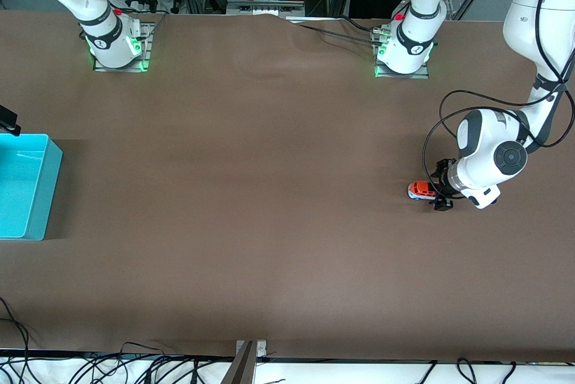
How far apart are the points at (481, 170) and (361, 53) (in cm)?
70.4
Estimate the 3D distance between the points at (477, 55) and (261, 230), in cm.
102.7
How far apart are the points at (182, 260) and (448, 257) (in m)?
0.792
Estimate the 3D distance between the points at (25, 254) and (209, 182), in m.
0.592
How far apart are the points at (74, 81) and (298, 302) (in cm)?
107.0
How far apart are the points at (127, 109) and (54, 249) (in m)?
0.513
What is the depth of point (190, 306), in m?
0.994
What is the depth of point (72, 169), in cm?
113.2
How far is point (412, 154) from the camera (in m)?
1.146
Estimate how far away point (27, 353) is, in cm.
94.9
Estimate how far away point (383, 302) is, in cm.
99.9
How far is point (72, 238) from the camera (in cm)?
105.9
